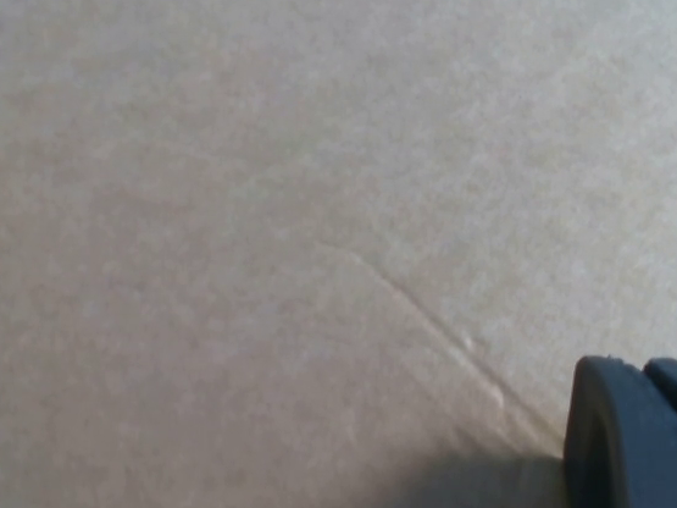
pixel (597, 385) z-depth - 10.6 cm
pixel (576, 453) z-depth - 11.2 cm
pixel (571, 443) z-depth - 11.6 cm
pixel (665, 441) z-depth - 9.0 cm
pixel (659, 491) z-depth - 7.9 cm
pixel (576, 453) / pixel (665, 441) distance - 2.4 cm
